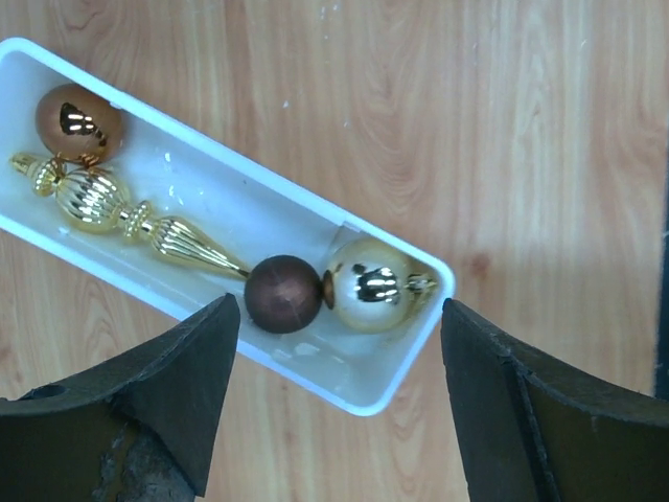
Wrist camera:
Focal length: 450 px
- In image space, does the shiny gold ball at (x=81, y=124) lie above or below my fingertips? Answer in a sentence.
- The shiny gold ball at (x=81, y=124) appears above the fingertips in the picture.
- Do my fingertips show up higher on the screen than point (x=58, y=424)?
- Yes.
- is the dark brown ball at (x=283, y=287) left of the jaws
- Yes.
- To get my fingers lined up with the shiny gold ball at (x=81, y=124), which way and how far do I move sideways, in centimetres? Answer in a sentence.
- The off-center distance of the shiny gold ball at (x=81, y=124) from the gripper centerline is 14.9 centimetres left.
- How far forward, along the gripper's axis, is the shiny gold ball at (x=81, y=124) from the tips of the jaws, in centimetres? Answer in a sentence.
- For the fingertips to be even with the shiny gold ball at (x=81, y=124), the arm must advance 13.8 centimetres.
